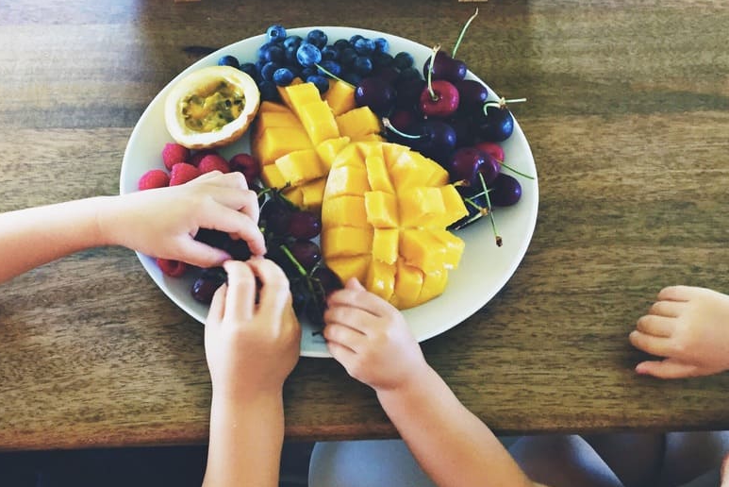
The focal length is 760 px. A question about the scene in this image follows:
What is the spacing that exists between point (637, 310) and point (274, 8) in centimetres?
55

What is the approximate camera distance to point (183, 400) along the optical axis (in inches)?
28.6

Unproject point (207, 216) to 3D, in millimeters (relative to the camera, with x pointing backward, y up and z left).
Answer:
(-730, 26, 152)

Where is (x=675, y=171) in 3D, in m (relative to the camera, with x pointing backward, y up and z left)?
(-0.89, 0.08, -0.35)

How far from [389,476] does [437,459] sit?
194 millimetres

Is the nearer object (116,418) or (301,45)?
(116,418)

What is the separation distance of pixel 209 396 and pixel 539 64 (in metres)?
0.55

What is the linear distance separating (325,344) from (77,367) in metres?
0.24

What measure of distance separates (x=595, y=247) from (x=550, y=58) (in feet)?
0.83

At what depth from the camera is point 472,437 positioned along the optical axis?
74 centimetres

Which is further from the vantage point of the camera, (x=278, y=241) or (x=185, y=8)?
(x=185, y=8)

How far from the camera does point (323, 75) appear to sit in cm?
84

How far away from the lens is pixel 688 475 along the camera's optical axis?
101 centimetres

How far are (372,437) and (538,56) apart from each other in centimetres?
50

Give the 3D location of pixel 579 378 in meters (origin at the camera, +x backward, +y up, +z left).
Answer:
(-0.77, -0.13, -0.21)

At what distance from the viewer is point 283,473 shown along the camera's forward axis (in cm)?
137

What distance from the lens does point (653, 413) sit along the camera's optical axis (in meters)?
0.77

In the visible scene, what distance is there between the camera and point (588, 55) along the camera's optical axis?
0.95 meters

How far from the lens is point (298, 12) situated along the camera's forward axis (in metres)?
0.94

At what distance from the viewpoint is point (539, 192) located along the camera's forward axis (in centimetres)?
86

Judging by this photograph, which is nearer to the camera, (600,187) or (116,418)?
(116,418)
